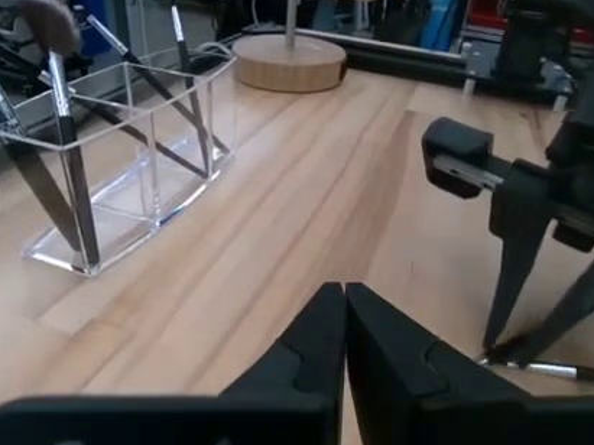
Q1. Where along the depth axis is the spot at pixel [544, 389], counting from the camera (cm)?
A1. Depth: 21.5 centimetres.

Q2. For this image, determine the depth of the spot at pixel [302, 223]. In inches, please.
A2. I'd estimate 12.4 inches.

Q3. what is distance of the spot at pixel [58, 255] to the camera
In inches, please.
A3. Around 10.6 inches.

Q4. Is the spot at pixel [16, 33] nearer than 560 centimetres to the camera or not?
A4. Yes.

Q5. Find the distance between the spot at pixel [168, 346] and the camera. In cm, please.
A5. 22.2 centimetres, roughly.

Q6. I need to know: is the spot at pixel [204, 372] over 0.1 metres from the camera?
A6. Yes.

